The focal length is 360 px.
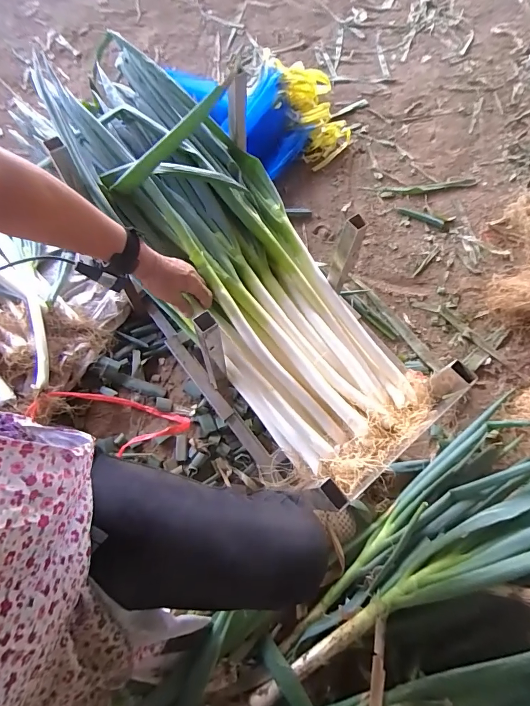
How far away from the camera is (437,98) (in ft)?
4.601

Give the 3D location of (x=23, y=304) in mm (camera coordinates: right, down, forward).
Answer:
(-563, -114, 845)

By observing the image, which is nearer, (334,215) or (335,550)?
(335,550)

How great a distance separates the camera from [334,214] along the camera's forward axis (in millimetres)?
1166

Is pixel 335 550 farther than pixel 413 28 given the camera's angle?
No

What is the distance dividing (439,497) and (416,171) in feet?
3.480

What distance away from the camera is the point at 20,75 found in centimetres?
121.8

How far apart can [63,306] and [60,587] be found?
2.434 feet

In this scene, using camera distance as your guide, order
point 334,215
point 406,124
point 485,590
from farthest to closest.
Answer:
point 406,124 > point 334,215 > point 485,590

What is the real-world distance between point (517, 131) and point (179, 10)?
1.434 m

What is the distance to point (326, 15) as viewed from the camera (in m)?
1.552

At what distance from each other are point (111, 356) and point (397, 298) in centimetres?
78.4

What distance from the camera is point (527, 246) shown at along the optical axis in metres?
1.125

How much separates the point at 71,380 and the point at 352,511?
0.702 metres

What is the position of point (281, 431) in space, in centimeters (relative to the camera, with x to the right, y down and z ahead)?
(2.7, 13.2, 60.9)

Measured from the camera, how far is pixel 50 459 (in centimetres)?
27.5

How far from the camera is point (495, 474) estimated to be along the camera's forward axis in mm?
769

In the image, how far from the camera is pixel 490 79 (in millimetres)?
1452

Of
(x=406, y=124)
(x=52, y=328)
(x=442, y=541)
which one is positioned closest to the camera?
(x=442, y=541)

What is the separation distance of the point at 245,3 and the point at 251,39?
223mm

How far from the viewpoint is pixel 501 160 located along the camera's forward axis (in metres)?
1.275

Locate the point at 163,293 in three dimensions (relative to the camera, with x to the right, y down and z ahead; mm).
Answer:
(-155, -90, 553)

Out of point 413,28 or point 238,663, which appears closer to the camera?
point 238,663
